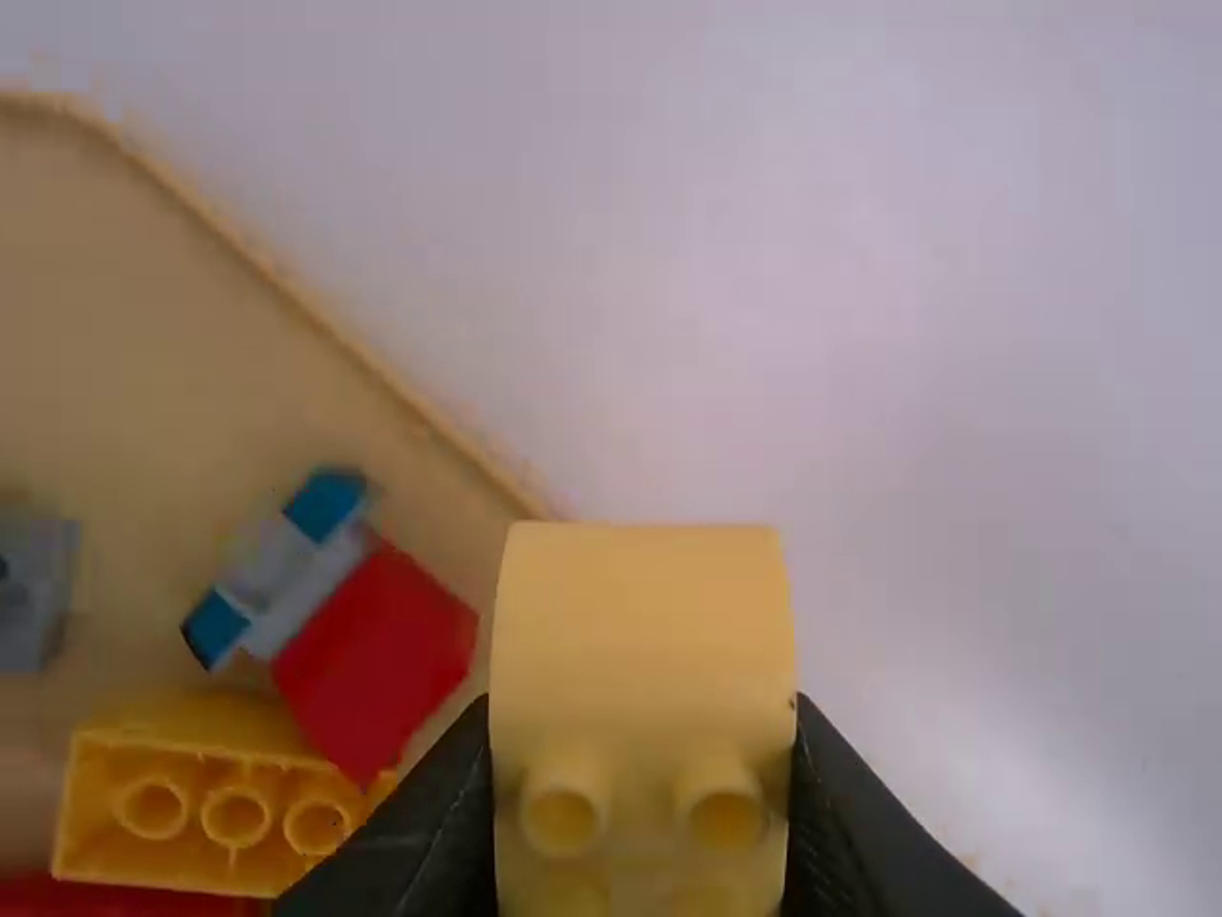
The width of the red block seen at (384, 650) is 3.9 cm.
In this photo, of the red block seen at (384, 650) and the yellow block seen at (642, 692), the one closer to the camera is the yellow block.
